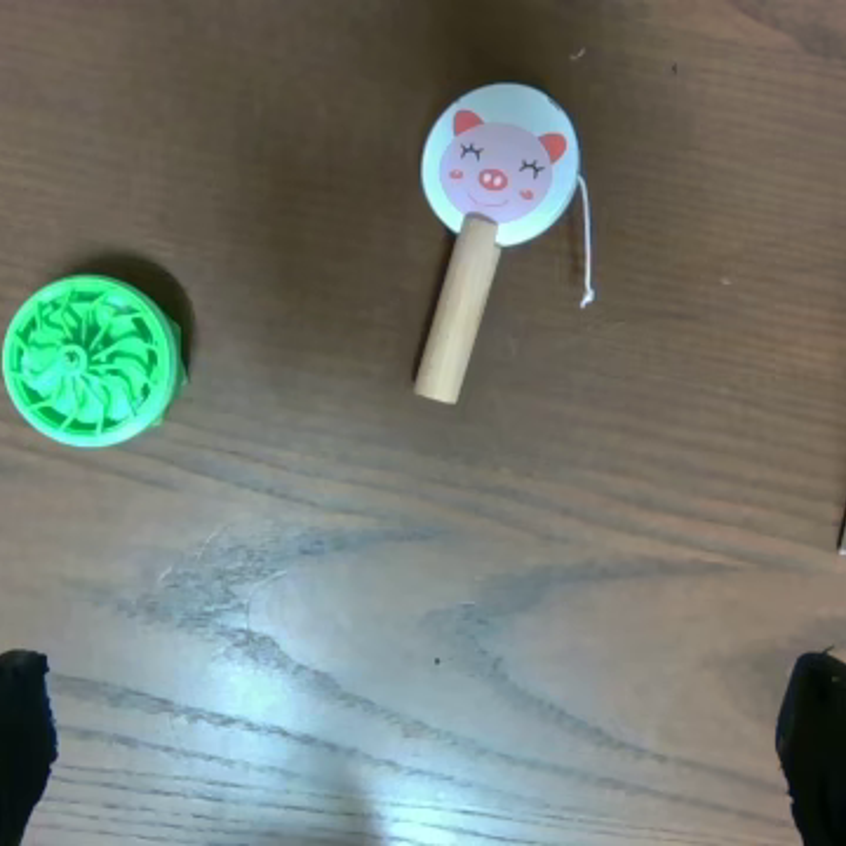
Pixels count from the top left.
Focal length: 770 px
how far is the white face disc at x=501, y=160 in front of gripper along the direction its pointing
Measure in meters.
Approx. 0.180 meters.
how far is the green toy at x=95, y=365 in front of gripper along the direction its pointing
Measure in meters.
Approx. 0.141 meters.
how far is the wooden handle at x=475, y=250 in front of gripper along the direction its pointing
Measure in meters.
Approx. 0.168 meters.
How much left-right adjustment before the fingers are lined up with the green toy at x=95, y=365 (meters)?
Maybe 0.092 meters to the left.
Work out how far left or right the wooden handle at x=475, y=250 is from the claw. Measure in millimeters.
Roughly 22 millimeters to the right for the wooden handle at x=475, y=250.
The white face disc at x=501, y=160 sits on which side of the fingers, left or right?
Hmm, right.
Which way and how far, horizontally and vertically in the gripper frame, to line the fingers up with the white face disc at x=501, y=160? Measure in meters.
The in-plane displacement from the gripper axis to the white face disc at x=501, y=160 amounts to 0.030 meters to the right and 0.041 meters up.
